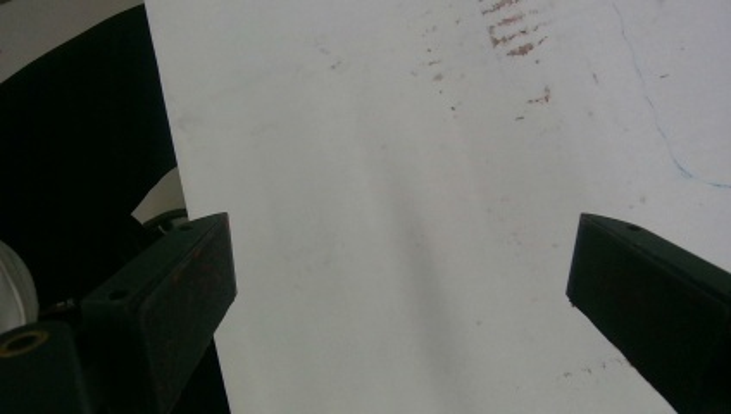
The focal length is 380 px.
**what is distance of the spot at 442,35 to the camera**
243 millimeters

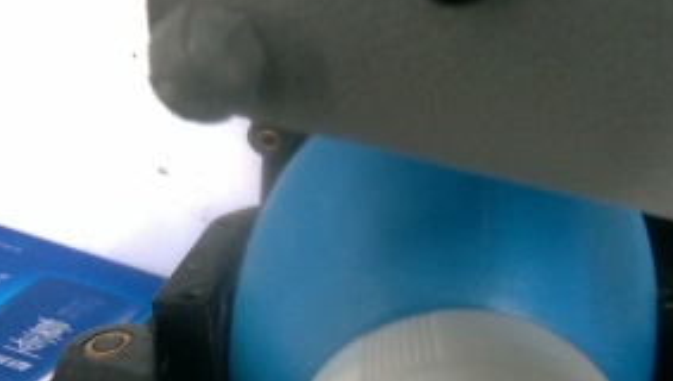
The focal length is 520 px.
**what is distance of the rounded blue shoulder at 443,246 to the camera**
66 millimeters

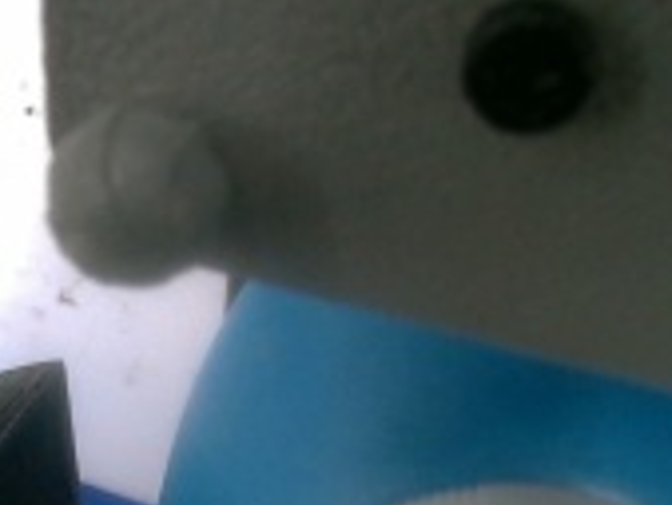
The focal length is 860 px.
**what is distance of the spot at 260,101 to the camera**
44 millimeters

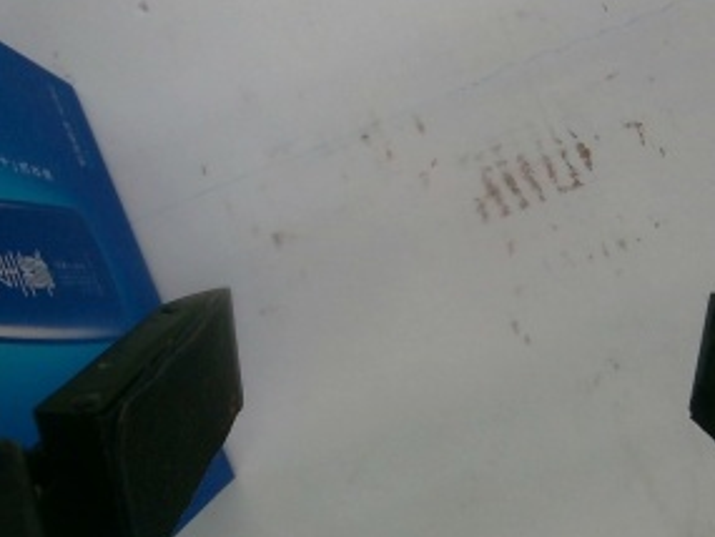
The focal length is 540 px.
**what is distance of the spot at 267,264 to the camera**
315 millimeters

